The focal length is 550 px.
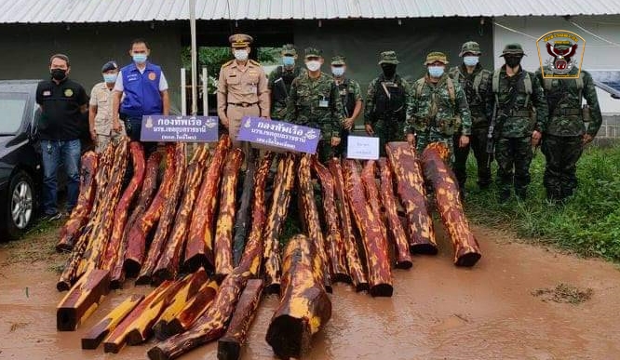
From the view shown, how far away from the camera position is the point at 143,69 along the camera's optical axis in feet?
20.9

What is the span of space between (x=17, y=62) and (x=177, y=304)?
898 centimetres

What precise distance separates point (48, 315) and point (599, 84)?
35.1 feet

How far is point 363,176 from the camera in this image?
6195 millimetres

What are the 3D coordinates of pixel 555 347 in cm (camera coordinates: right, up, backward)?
(168, -115, -378)

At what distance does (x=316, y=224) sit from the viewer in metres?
5.47

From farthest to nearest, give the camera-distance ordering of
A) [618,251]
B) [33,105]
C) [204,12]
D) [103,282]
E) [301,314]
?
[204,12] > [33,105] > [618,251] > [103,282] > [301,314]

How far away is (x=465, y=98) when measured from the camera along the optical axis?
6.79 m

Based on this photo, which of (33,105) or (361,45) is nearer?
(33,105)

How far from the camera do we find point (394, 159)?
20.6 feet

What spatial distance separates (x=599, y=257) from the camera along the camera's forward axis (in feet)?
18.2

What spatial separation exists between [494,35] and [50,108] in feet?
27.0

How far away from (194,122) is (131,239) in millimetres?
1626

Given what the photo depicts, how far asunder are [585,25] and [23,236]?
1061 centimetres

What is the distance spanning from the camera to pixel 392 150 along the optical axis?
251 inches

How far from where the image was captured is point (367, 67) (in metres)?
11.0

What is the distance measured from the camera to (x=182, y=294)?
170 inches

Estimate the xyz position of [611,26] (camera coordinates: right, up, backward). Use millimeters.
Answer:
(5975, 3048, -10930)

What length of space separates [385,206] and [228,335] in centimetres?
274

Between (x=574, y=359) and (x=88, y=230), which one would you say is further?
(x=88, y=230)

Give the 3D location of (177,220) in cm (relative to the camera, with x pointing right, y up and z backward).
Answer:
(-130, -39, -540)

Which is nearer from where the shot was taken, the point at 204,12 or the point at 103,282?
the point at 103,282

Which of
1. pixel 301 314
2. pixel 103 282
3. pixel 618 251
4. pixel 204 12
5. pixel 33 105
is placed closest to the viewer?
pixel 301 314
